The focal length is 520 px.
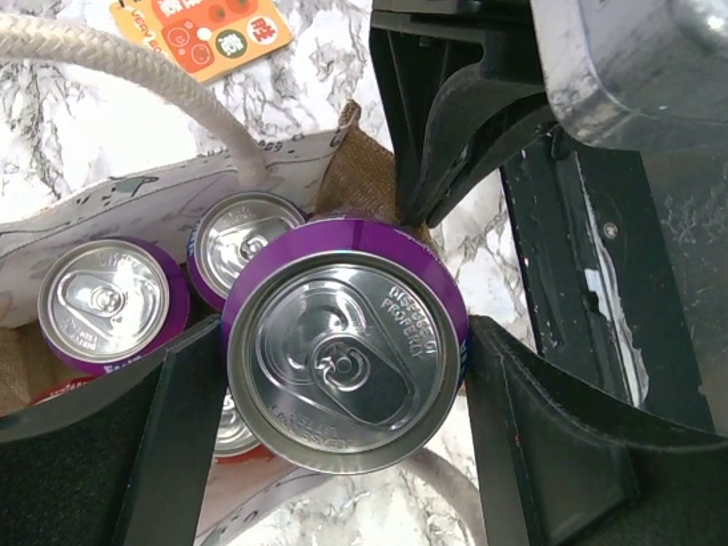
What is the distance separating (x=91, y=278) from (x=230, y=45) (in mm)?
220

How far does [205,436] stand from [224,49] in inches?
12.71

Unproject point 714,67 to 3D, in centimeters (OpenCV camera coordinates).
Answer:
(3.9, -2.3, 5.6)

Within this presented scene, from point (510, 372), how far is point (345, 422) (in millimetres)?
40

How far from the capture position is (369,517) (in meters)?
0.339

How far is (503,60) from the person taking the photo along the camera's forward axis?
108 millimetres

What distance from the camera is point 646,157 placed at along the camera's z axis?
42.1 centimetres

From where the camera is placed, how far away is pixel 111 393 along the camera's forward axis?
0.090m

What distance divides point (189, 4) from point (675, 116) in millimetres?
385

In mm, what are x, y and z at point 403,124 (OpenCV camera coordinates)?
(15, -57, 198)

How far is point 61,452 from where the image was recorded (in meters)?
0.067

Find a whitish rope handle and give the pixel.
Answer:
(101,64)

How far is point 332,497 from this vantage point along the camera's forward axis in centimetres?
33.7

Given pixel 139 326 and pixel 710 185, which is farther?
pixel 710 185

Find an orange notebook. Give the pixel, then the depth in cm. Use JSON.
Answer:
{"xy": [201, 15], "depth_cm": 37.0}

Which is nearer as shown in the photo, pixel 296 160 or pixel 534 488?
pixel 534 488

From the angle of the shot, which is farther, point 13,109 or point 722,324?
point 722,324

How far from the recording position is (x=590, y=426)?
0.235ft

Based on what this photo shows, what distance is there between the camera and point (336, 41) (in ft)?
1.299
